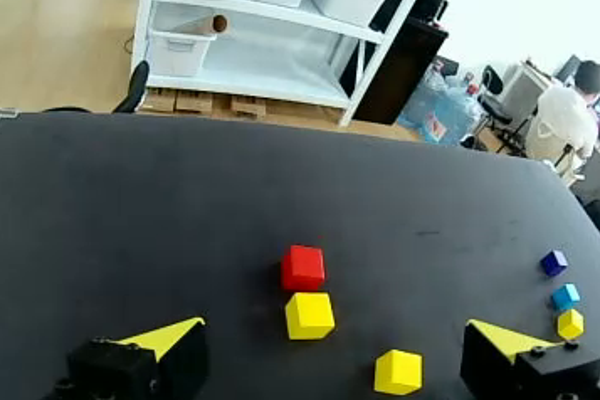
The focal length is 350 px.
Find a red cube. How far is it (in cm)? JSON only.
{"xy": [305, 263], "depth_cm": 30.3}
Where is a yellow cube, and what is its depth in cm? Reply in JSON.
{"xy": [397, 372], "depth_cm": 26.2}
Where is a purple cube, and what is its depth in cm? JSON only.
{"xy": [555, 263], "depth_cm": 48.6}
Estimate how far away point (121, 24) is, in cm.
186.2
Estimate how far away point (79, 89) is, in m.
1.351
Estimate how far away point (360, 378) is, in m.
0.275
